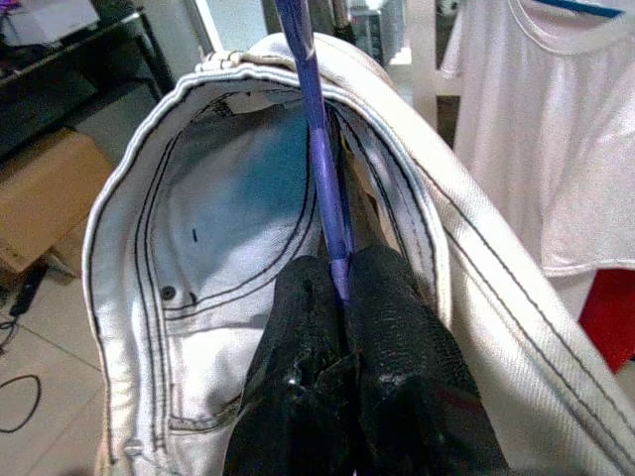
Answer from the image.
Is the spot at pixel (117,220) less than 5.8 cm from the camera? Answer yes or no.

no

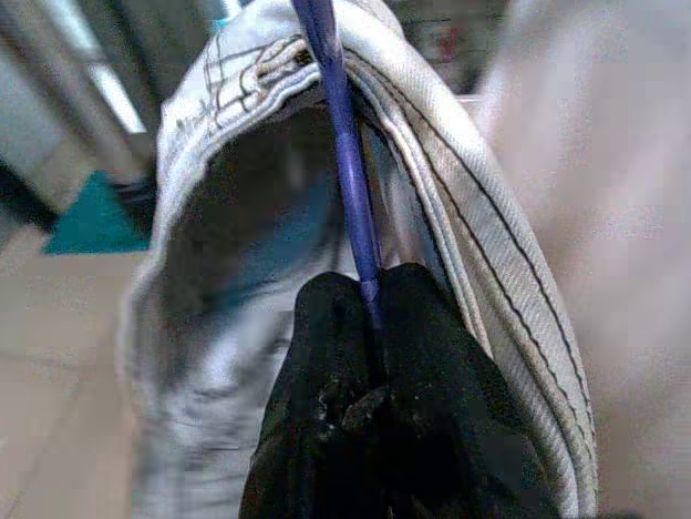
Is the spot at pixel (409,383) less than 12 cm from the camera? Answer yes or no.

yes

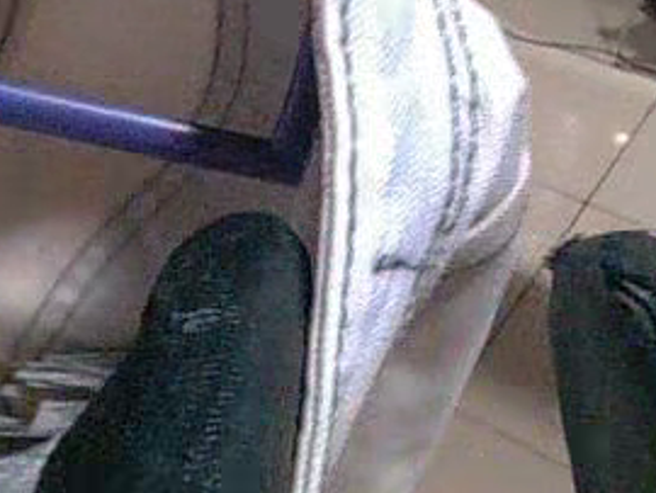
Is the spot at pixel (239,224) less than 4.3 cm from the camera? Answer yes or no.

no

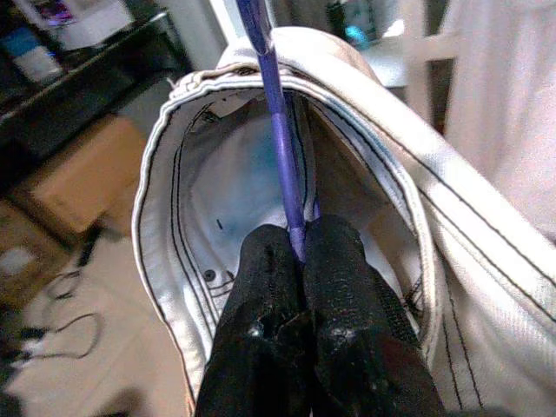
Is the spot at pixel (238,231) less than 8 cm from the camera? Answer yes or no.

no

